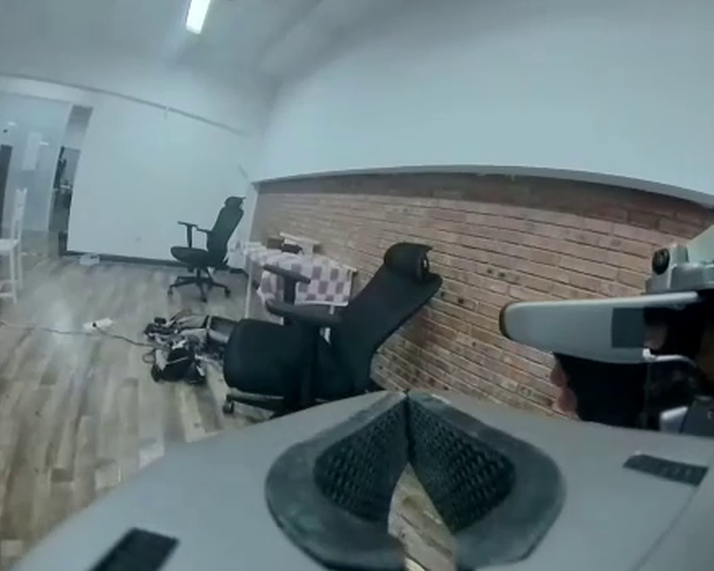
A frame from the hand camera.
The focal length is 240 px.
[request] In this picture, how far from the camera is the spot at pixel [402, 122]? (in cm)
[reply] The z-distance from the camera to the spot at pixel [402, 122] is 128.3 centimetres.
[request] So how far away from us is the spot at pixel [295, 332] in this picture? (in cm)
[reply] Seen from the camera, the spot at pixel [295, 332] lies at a depth of 121.4 centimetres.
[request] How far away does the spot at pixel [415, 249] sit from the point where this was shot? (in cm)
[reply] The spot at pixel [415, 249] is at a depth of 110.4 centimetres.
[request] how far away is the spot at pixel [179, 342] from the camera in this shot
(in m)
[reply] The spot at pixel [179, 342] lies at roughly 1.465 metres from the camera.
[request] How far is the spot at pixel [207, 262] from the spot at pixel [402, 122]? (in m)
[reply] The spot at pixel [402, 122] lies at a distance from the spot at pixel [207, 262] of about 2.426 metres.
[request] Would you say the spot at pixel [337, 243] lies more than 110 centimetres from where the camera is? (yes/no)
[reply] Yes
